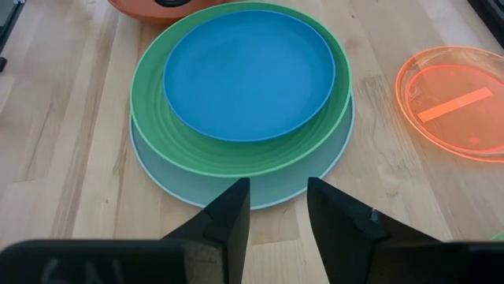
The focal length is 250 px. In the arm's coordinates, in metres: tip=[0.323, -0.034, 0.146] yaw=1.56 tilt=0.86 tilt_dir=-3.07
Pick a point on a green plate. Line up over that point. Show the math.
Green plate: pixel (210, 157)
Going straight down, the gripper lands at: (280, 239)
Error right in the image ≈ -0.071 m
Error up in the image ≈ 0.081 m
Image right, in the arm's axes = (cos(yaw), sin(yaw)) = (cos(1.56), sin(1.56)) = (0.011, 1.000)
Image up, in the arm's axes = (-sin(yaw), cos(yaw)) = (-1.000, 0.011)
Move = error right × image right + error up × image up = -0.071 × (0.011, 1.000) + 0.081 × (-1.000, 0.011) = (-0.082, -0.070) m
New position = tip + move = (0.323, -0.034) + (-0.082, -0.070) = (0.241, -0.104) m
Length of the move = √((-0.082)² + (-0.070)²) = 0.108 m
Lined up already (within 0.02 m)? 0.108 ≥ 0.02, so no
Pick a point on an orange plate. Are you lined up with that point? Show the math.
Orange plate: pixel (450, 77)
Going straight down, the gripper lands at: (280, 239)
Error right in the image ≈ 0.219 m
Error up in the image ≈ 0.184 m
Image right, in the arm's axes = (cos(yaw), sin(yaw)) = (cos(1.56), sin(1.56)) = (0.011, 1.000)
Image up, in the arm's axes = (-sin(yaw), cos(yaw)) = (-1.000, 0.011)
Move = error right × image right + error up × image up = 0.219 × (0.011, 1.000) + 0.184 × (-1.000, 0.011) = (-0.182, 0.221) m
New position = tip + move = (0.323, -0.034) + (-0.182, 0.221) = (0.141, 0.187) m
Length of the move = √((-0.182)² + 0.221²) = 0.286 m
Lined up (within 0.02 m)? 0.286 ≥ 0.02, so no
